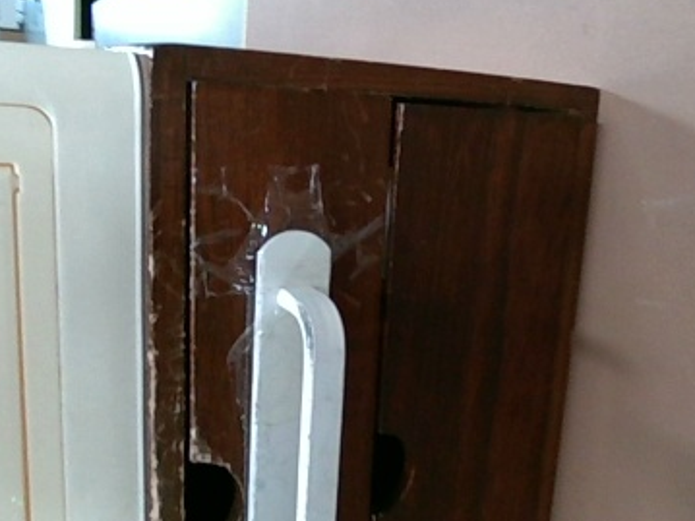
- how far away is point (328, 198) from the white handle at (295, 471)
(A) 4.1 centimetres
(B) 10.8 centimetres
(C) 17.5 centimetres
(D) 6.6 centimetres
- B
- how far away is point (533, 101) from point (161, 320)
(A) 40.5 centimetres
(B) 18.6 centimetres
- B
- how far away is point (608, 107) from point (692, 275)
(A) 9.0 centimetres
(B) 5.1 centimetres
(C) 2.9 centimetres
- A
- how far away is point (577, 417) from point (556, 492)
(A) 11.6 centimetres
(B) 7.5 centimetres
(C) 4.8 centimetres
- C
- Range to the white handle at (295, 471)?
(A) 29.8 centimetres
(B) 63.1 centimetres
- A
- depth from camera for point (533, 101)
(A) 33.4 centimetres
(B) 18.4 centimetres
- A
